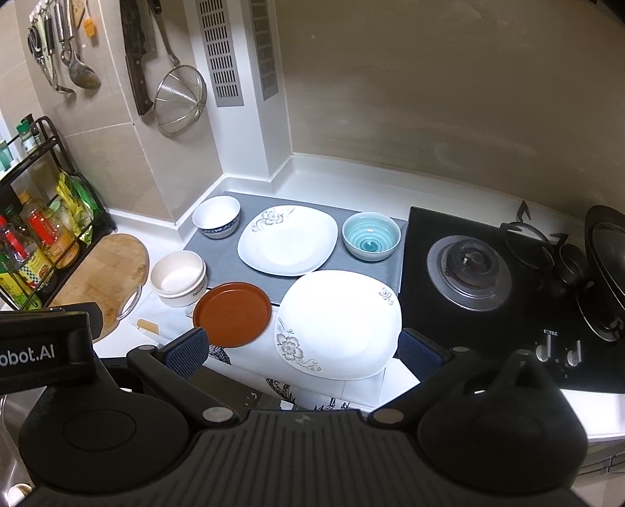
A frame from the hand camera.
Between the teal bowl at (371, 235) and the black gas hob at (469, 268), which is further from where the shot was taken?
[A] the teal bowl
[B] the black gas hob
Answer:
A
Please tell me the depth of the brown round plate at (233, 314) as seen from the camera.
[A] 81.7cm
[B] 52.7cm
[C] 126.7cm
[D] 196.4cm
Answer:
B
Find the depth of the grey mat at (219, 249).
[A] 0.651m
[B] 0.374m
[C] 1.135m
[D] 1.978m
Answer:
A
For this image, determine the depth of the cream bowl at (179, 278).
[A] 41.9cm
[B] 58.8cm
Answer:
B
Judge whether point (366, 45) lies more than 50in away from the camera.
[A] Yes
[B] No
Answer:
B
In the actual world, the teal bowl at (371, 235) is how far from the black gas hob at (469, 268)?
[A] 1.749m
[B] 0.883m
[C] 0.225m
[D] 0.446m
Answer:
C
